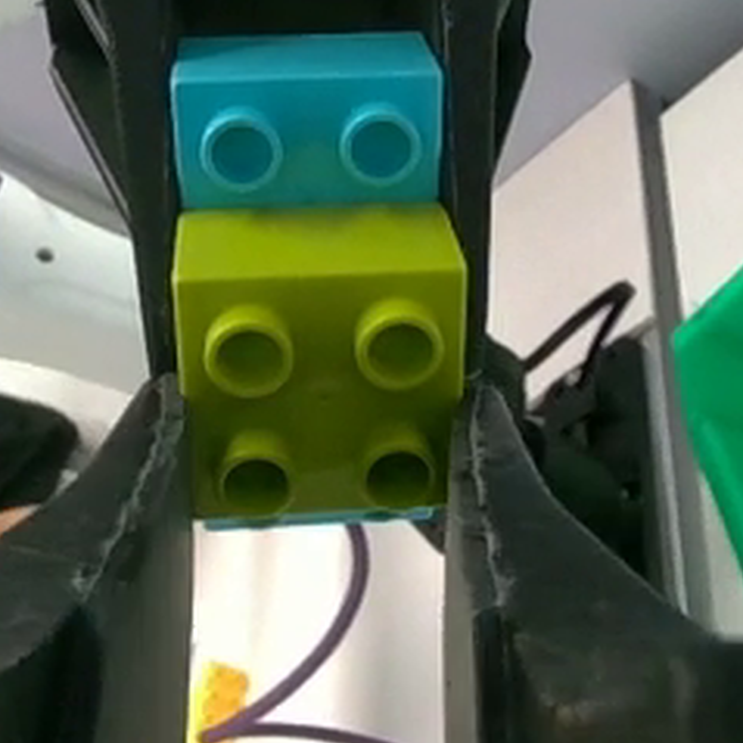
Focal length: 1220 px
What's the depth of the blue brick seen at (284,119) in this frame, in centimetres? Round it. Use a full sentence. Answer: The blue brick seen at (284,119) has a depth from the camera of 14 centimetres.
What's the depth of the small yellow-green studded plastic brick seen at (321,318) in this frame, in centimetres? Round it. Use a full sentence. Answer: The small yellow-green studded plastic brick seen at (321,318) has a depth from the camera of 13 centimetres.
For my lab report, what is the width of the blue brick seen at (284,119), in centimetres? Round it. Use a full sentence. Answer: Width-wise, the blue brick seen at (284,119) comes in at 3 centimetres.
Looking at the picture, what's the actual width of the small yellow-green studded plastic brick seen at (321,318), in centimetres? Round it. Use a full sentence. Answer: The width across the small yellow-green studded plastic brick seen at (321,318) works out to 3 centimetres.
